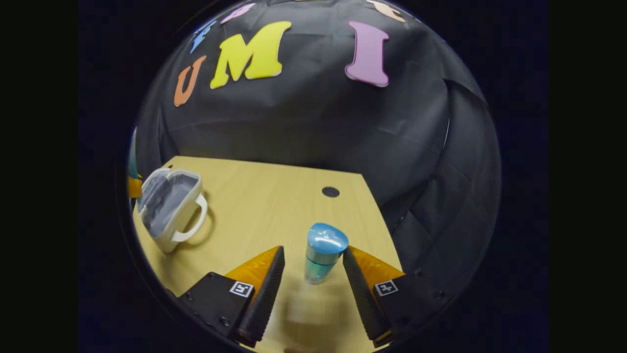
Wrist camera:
[INFO] point (217, 249)-point (366, 148) closer to camera: point (217, 249)
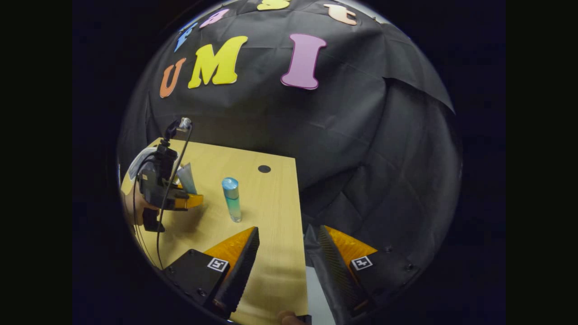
[INFO] point (349, 146)-point (339, 250) closer to camera: point (339, 250)
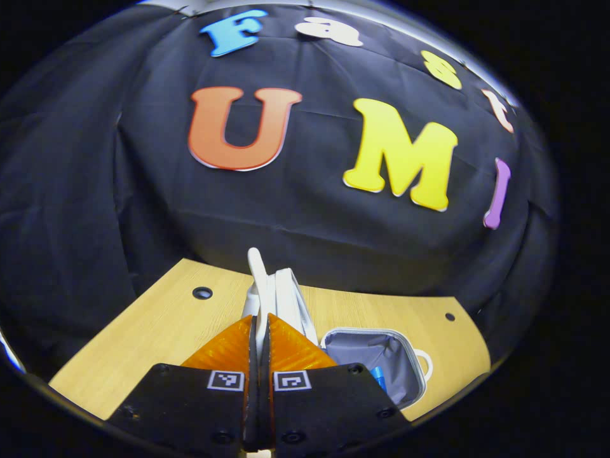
[INFO] point (209, 264)-point (183, 284) closer to camera: point (183, 284)
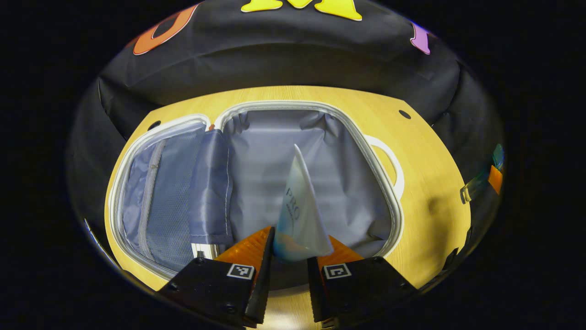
[INFO] point (312, 115)-point (223, 79) closer to camera: point (312, 115)
